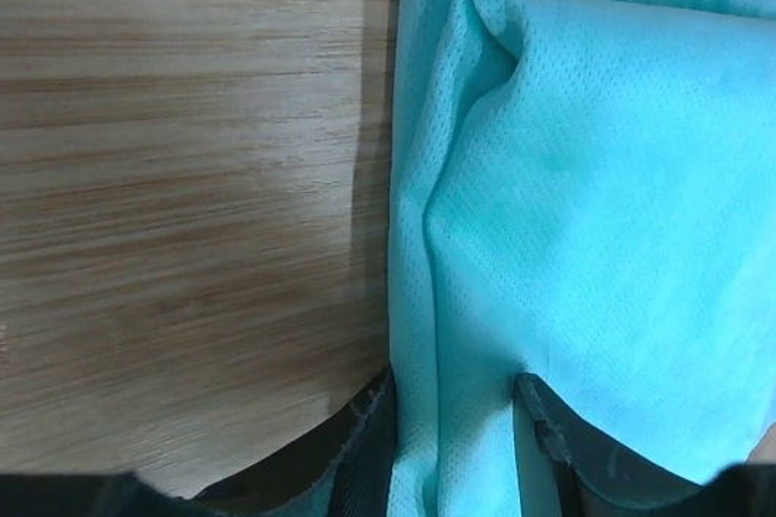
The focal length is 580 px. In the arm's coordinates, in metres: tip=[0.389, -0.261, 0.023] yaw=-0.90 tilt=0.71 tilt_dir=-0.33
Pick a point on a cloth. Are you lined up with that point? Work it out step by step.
Cloth: at (655, 166)
Spot straight below the gripper: (457, 379)
Error right in the picture ≈ 0.055 m
Error up in the picture ≈ 0.050 m
Picture right, in the arm's axes = (cos(yaw), sin(yaw)) = (cos(-0.90), sin(-0.90)) = (0.622, -0.783)
Picture up, in the arm's axes = (-sin(yaw), cos(yaw)) = (0.783, 0.622)
Move = error right · picture right + error up · picture up = 0.055 · (0.622, -0.783) + 0.050 · (0.783, 0.622) = (0.073, -0.012) m
Target = tip + move = (0.389, -0.261) + (0.073, -0.012) = (0.462, -0.273) m
Length of the move = √(0.073² + (-0.012)²) = 0.074 m
Lined up (within 0.02 m)? 0.074 ≥ 0.02, so no
